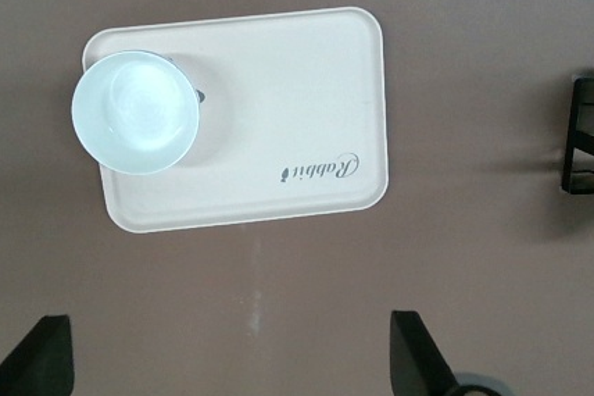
Describe the move, relative to the hand, that would put the fingertips at the white bowl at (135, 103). (Unit: centimetres) left 12.5, up 4.5 and forward 38.7
